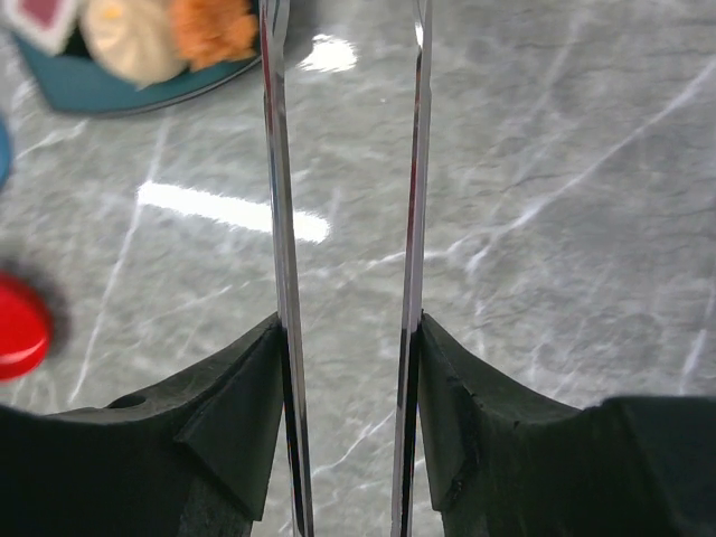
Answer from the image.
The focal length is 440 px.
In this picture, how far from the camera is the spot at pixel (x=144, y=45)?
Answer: 0.226 m
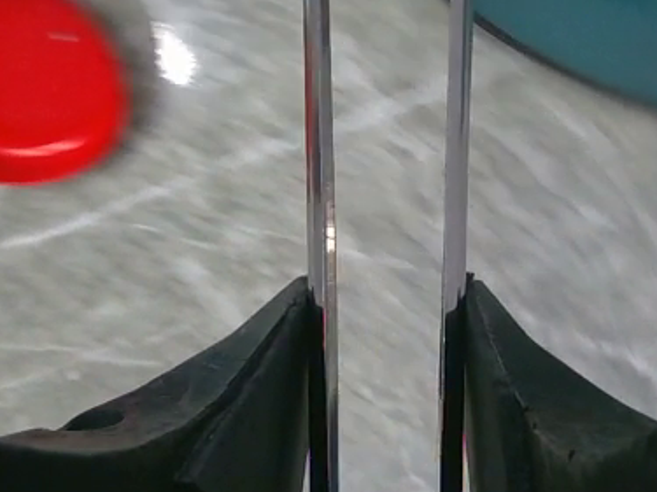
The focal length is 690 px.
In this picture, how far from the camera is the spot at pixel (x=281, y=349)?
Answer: 0.111 m
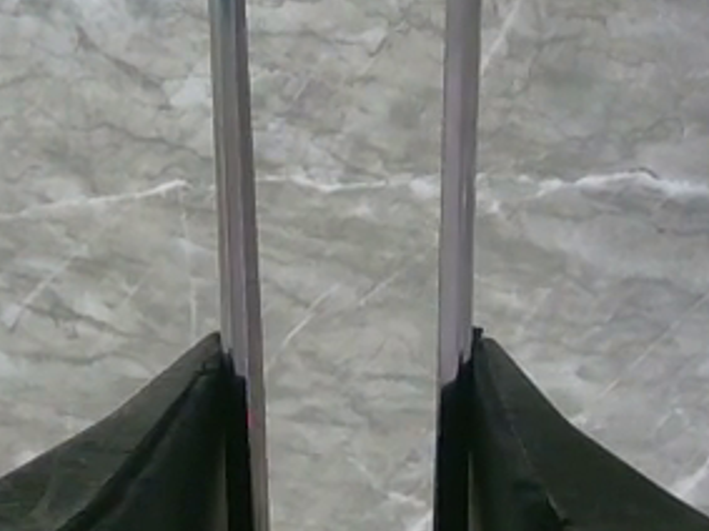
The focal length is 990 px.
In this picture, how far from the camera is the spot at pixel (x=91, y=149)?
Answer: 0.293 m
